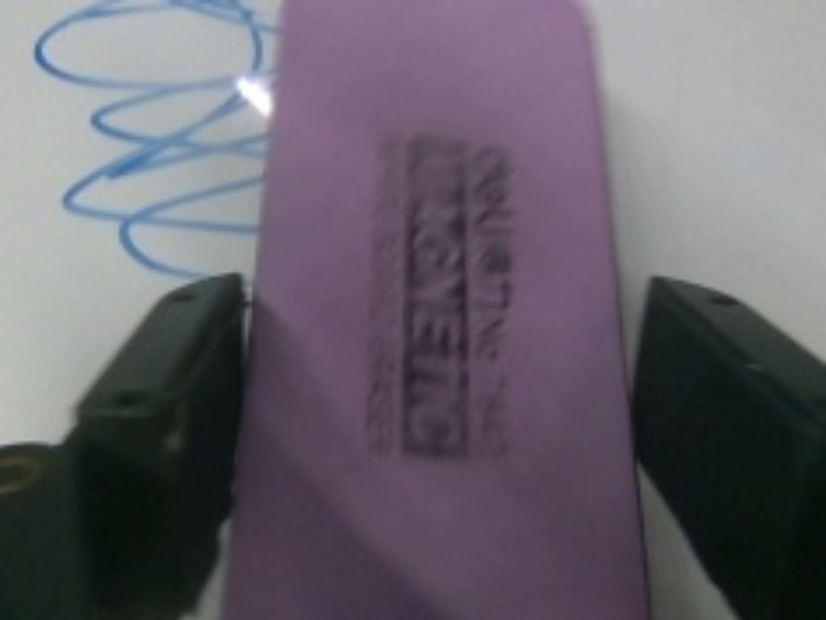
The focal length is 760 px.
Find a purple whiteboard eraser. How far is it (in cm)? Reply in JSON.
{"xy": [435, 583], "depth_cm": 7.9}
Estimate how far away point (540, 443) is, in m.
0.08
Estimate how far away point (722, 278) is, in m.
0.13
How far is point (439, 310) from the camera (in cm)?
8.7
